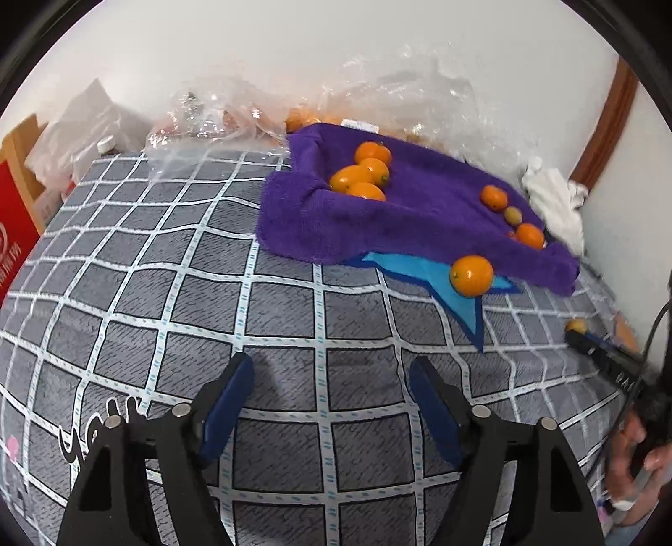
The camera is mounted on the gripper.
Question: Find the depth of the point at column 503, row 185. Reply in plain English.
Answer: The point at column 503, row 185 has a depth from the camera of 32.9 centimetres.

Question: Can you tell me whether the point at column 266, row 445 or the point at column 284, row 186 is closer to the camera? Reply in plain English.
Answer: In this photo, of the point at column 266, row 445 and the point at column 284, row 186, the one closer to the camera is the point at column 266, row 445.

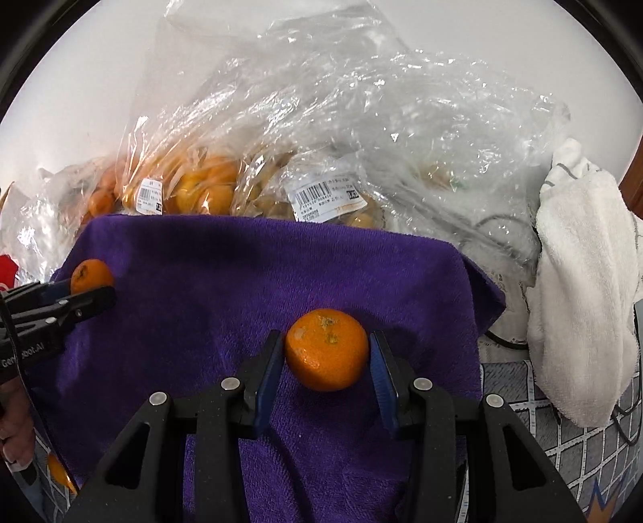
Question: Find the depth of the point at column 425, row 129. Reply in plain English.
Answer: The point at column 425, row 129 has a depth from the camera of 16.6 centimetres.

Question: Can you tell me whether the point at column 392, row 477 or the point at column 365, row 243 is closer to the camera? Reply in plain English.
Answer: In this photo, of the point at column 392, row 477 and the point at column 365, row 243, the one closer to the camera is the point at column 392, row 477.

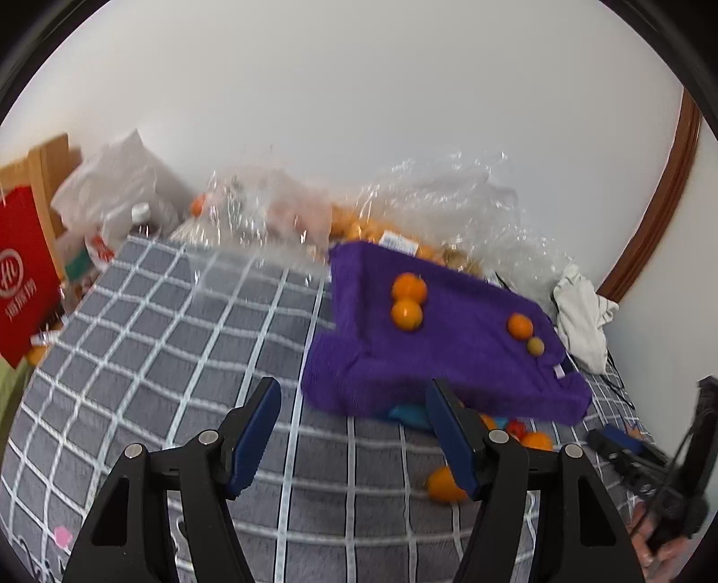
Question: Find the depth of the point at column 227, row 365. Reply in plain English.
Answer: The point at column 227, row 365 has a depth from the camera of 20.2 centimetres.

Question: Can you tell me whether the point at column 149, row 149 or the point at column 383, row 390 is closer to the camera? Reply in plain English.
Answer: In this photo, of the point at column 149, row 149 and the point at column 383, row 390, the one closer to the camera is the point at column 383, row 390.

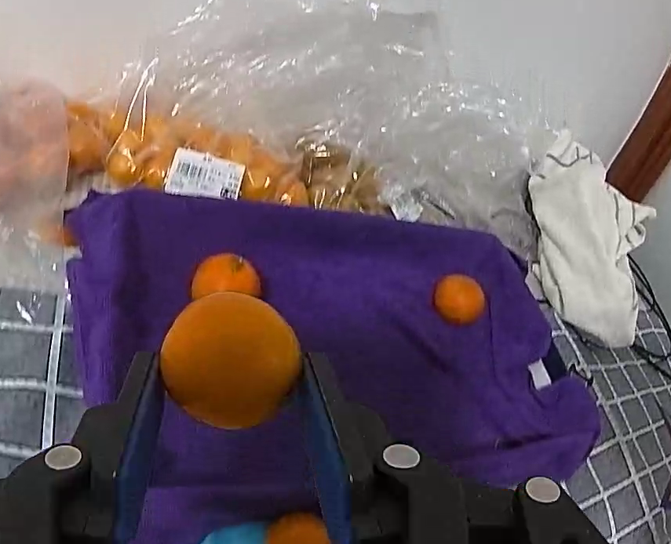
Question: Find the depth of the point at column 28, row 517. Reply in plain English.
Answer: The point at column 28, row 517 has a depth from the camera of 5.5 centimetres.

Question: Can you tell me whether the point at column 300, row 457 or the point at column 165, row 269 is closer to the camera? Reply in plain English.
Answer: In this photo, of the point at column 300, row 457 and the point at column 165, row 269, the one closer to the camera is the point at column 300, row 457.

